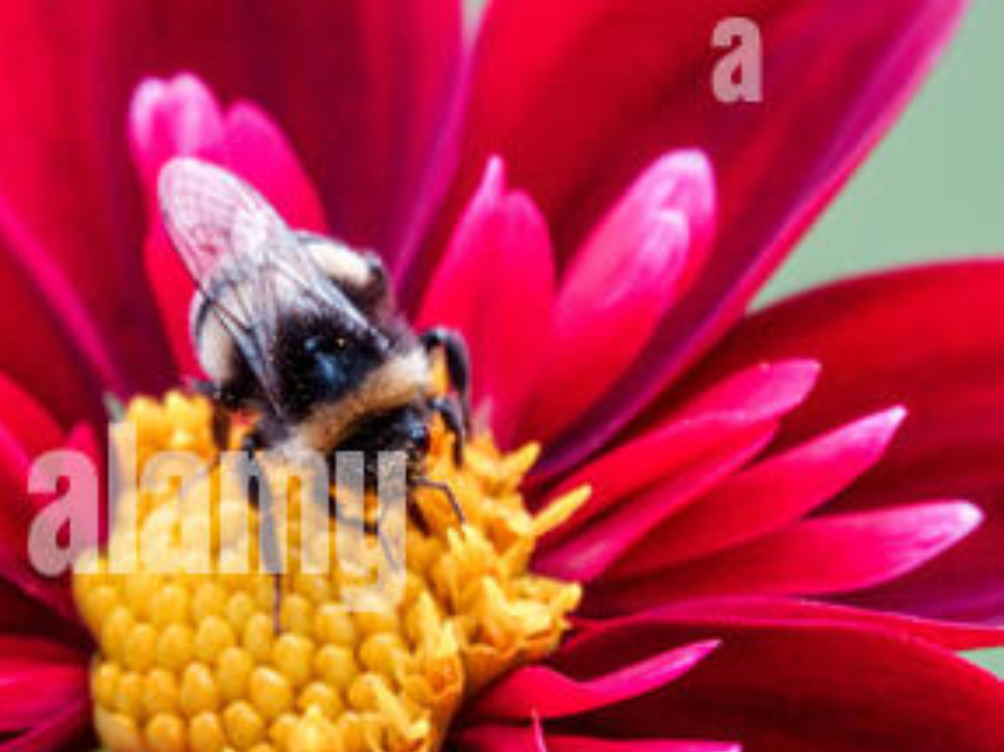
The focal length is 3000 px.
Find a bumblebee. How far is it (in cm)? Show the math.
Position in the image: (306, 337)
Opposite edges: (159, 183), (460, 519)
Apparent size = √((460 − 159)² + (519 − 183)²) = 451 px
Real size ≈ 1.7 cm
Distance from the camera = focal length × real size / apparent size = 3000 × 1.7 / 451 = 11.3 cm
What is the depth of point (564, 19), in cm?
12.3
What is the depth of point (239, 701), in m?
0.115
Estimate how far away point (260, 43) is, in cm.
12.8
